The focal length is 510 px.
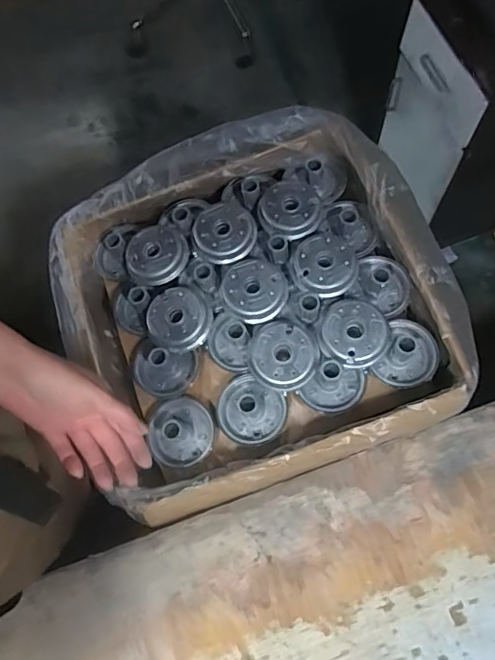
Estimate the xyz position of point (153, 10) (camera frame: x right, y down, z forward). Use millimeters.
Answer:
(-330, -1116, 1797)

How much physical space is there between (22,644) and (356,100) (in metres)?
2.036

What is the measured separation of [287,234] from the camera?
0.722 meters

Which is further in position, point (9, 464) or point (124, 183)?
point (124, 183)

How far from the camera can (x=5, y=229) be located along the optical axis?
1.704 metres

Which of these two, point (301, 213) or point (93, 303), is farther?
point (93, 303)

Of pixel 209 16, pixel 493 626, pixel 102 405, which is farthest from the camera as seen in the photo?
pixel 209 16

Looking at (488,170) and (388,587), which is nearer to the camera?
(388,587)

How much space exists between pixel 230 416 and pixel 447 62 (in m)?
0.888

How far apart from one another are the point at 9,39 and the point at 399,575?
2099 millimetres

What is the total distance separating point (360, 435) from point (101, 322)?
1.467 feet

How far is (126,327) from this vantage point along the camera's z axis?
29.39 inches

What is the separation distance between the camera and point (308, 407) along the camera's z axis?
67.9cm

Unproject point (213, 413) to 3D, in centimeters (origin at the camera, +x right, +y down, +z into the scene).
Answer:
(-4.6, 11.3, 69.2)

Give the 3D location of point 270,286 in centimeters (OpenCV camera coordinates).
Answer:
(3.1, -5.8, 68.4)

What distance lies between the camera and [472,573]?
1.880 feet

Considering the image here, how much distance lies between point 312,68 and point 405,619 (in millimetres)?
1982

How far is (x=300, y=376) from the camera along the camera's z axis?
2.136 feet

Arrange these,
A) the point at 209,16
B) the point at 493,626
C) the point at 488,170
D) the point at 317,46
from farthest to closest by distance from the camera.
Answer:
1. the point at 317,46
2. the point at 209,16
3. the point at 488,170
4. the point at 493,626

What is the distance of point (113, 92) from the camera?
1.836m

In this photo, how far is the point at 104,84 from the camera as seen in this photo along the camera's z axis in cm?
183.5

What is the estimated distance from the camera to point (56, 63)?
182.8 cm

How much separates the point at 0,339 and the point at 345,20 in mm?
2011
